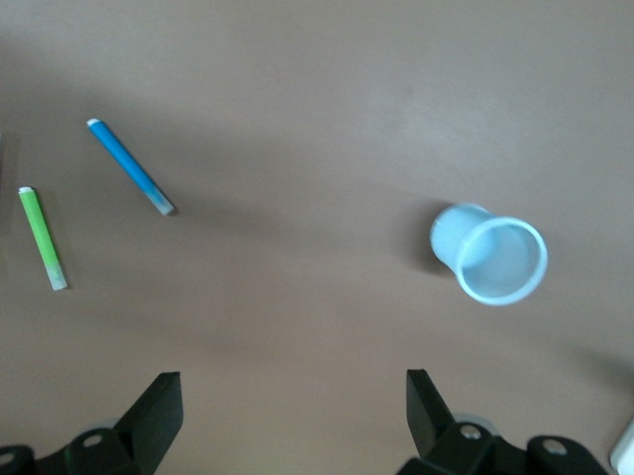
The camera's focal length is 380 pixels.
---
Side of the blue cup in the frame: right.
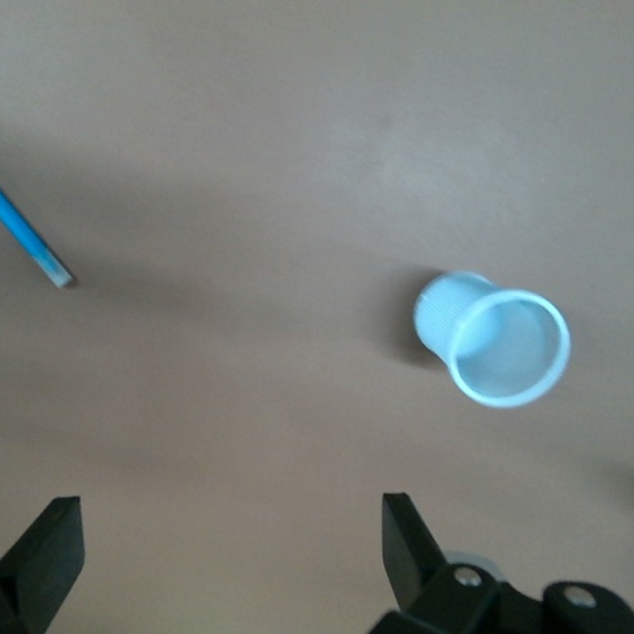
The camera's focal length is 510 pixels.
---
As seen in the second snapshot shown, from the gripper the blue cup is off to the right.
